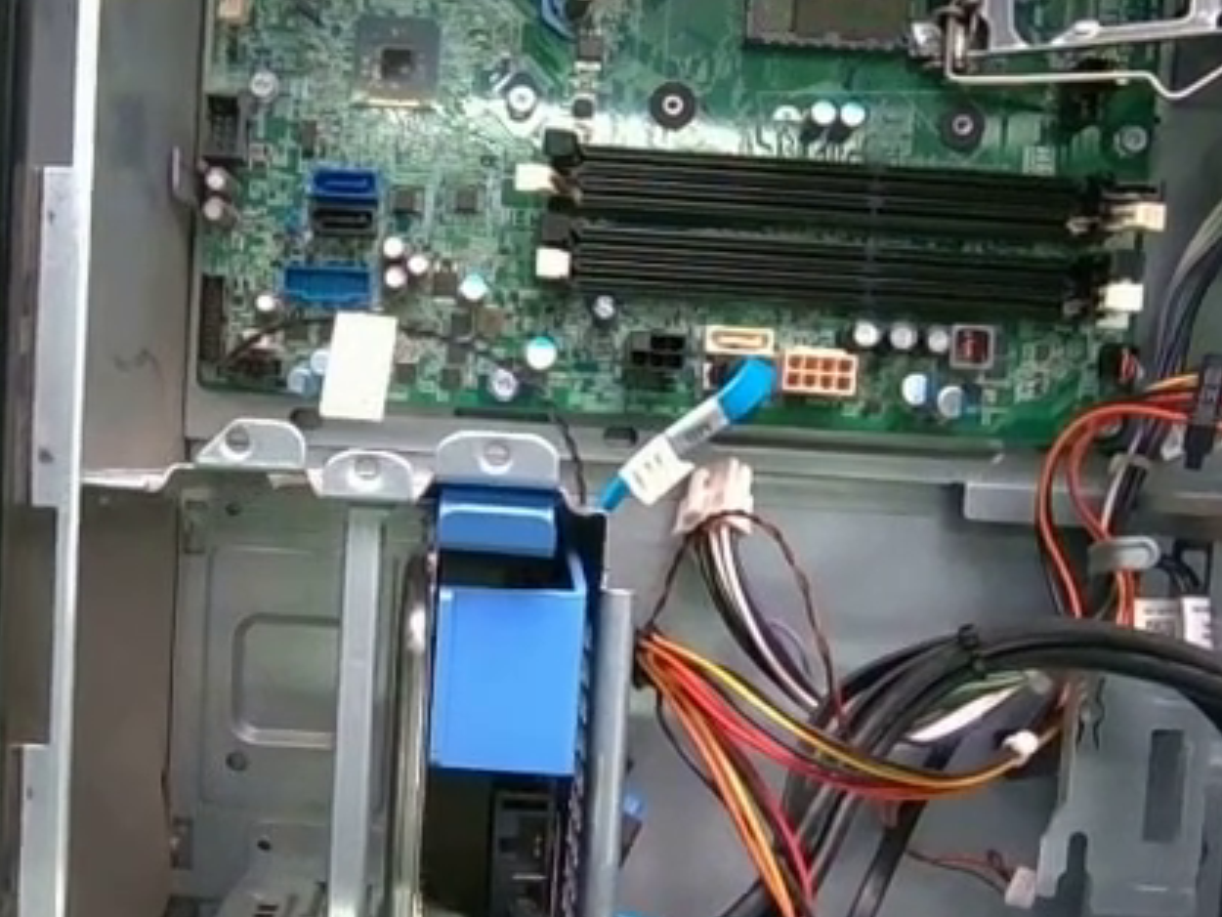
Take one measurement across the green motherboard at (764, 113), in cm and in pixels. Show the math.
Actual size ~ 24.5 cm
Edges: (206, 86), (1154, 133)
Size in the image = sqrt((1154 - 206)**2 + (133 - 86)**2) = 949 px
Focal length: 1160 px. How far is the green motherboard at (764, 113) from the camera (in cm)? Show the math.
Depth = focal length * actual size / size in the image = 1160 * 24.5 / 949 = 29.9 cm
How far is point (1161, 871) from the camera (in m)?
0.265
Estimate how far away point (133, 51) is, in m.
0.249
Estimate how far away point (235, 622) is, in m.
0.320
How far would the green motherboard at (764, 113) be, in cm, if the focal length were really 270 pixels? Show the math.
Depth = focal length * actual size / size in the image = 270 * 24.5 / 949 = 7.0 cm
